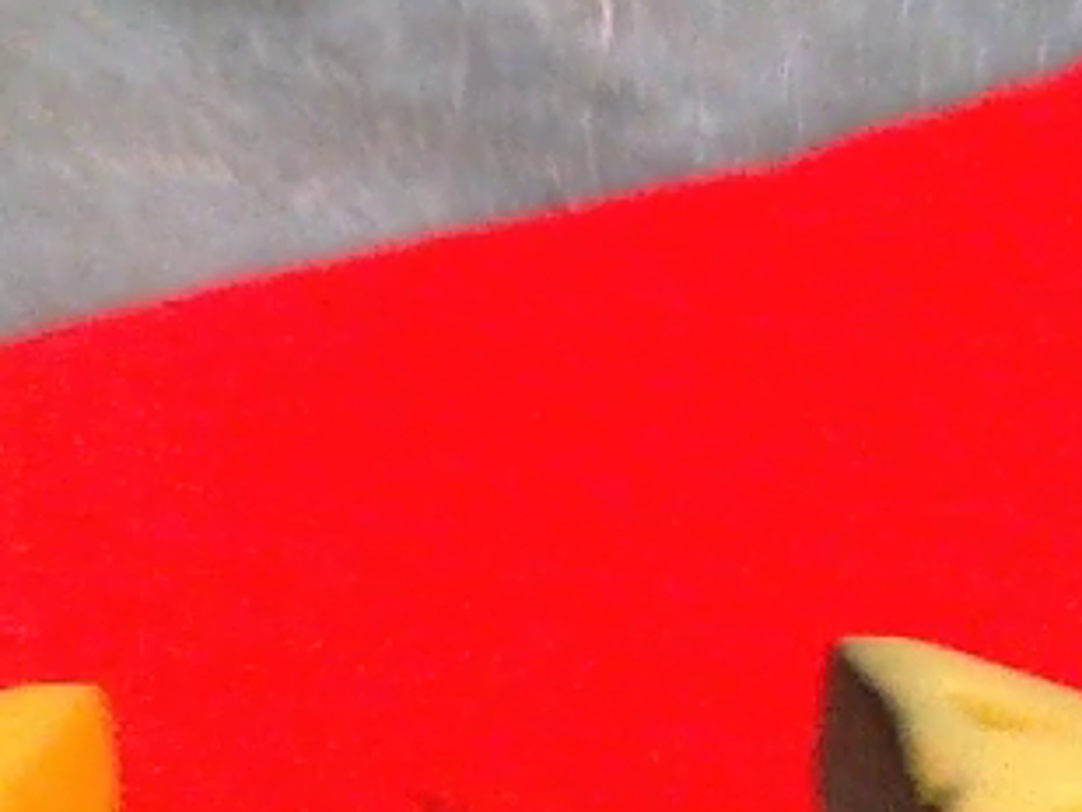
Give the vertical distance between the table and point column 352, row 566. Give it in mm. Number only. 0
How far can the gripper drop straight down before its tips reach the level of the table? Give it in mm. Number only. 86
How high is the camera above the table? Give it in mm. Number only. 182
